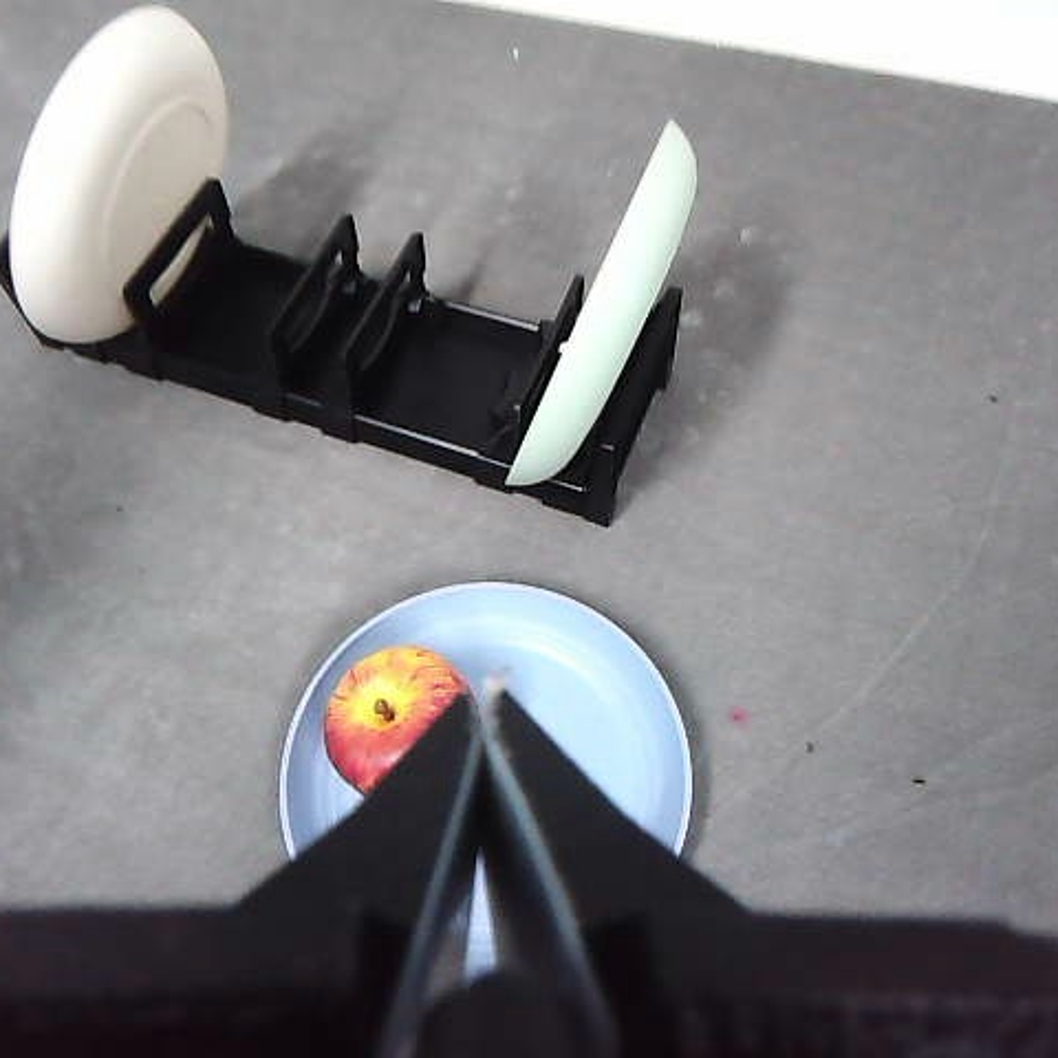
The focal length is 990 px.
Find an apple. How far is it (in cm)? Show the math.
Position in the image: (389, 699)
Edge pixels: (331, 760), (436, 652)
Apparent span = sqrt((436 - 331)**2 + (760 - 652)**2) = 151 px
Physical span ~ 6.9 cm
Depth = focal length * physical span / apparent span = 990 * 6.9 / 151 = 45.2 cm
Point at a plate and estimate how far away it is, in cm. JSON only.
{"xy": [128, 137], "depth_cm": 51.6}
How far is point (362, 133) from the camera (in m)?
0.749
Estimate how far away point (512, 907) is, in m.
0.104
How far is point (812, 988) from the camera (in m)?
0.053
